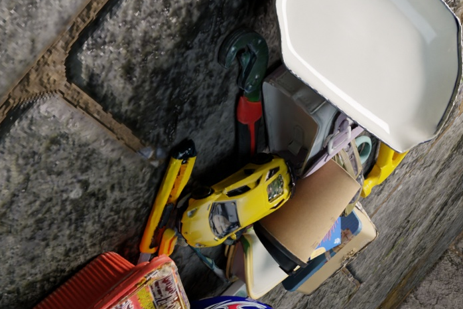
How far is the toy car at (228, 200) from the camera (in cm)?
68.2
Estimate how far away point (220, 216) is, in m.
0.70
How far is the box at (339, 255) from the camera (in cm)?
98.3
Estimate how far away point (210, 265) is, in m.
0.82
